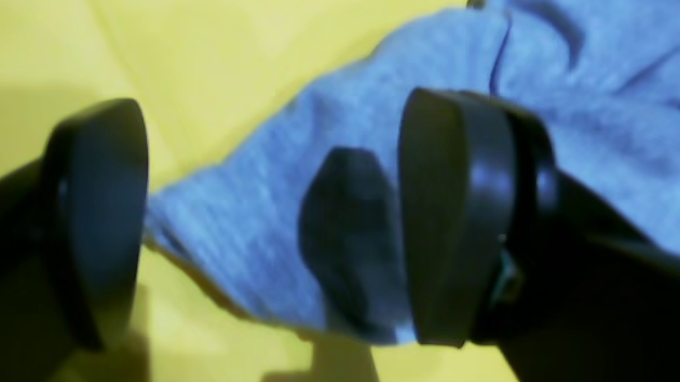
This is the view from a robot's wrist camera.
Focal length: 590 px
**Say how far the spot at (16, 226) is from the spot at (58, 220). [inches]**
About 0.2 in

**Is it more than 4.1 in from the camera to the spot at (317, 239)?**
Yes

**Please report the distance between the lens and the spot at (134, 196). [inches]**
About 4.1 in

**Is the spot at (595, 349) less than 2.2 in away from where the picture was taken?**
No

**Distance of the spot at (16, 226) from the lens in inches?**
About 2.8 in

